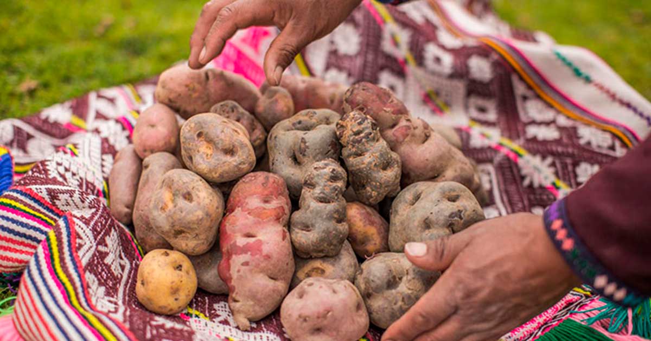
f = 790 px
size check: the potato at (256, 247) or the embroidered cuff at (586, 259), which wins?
The potato.
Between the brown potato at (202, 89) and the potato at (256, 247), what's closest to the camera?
The potato.
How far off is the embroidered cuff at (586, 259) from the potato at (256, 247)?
Approx. 29.3 centimetres.
